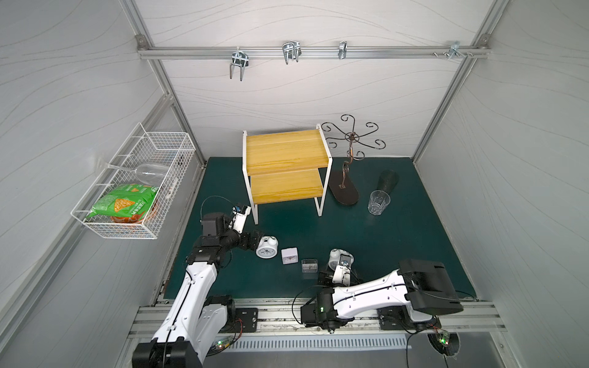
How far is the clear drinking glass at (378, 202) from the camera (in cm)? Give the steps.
Physical size ≈ 11.3 cm
Opposite edges: (376, 214), (381, 190)
Size in the image = sqrt((381 - 376)^2 + (214 - 190)^2) = 25 px
Focal length ≈ 220 px
Distance from the camera = focal length * physical size / size in the image = 220 * 11.3 / 25 = 99.4 cm
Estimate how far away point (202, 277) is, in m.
0.517
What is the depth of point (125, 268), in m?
0.704
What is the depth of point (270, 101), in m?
1.002
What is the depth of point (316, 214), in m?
1.020
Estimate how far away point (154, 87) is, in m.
0.883
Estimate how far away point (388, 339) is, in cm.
71.9
